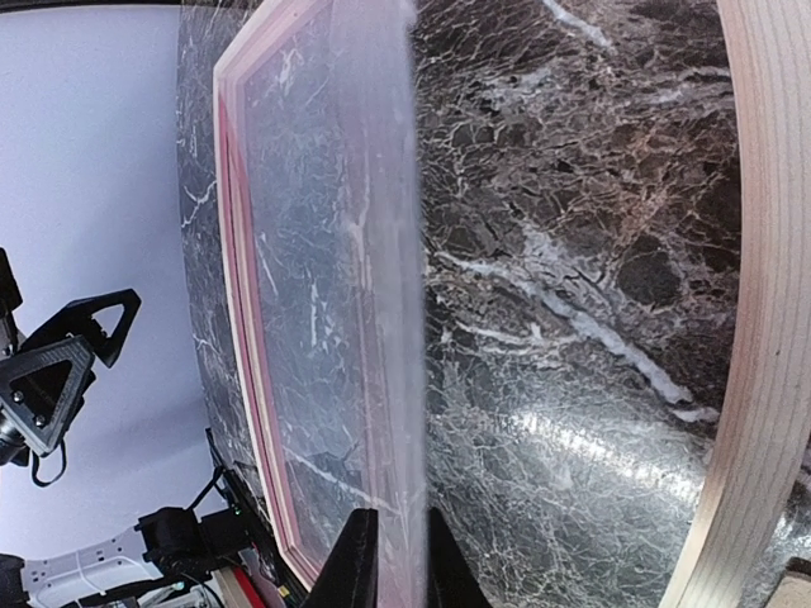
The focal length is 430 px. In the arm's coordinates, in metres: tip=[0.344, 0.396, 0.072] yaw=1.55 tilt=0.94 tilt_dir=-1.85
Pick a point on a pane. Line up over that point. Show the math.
Pane: at (342, 255)
Going straight down, the gripper lands at: (539, 444)
Gap right in the image ≈ -0.112 m
Gap up in the image ≈ 0.048 m
Image right, in the arm's axes = (cos(yaw), sin(yaw)) = (cos(1.55), sin(1.55)) = (0.021, 1.000)
Image up, in the arm's axes = (-sin(yaw), cos(yaw)) = (-1.000, 0.021)
Move = gap right × image right + gap up × image up = -0.112 × (0.021, 1.000) + 0.048 × (-1.000, 0.021) = (-0.050, -0.111) m
New position = tip + move = (0.344, 0.396) + (-0.050, -0.111) = (0.294, 0.285) m
Distance to move = √((-0.050)² + (-0.111)²) = 0.122 m
Lined up already (within 0.02 m)? 0.122 ≥ 0.02, so no
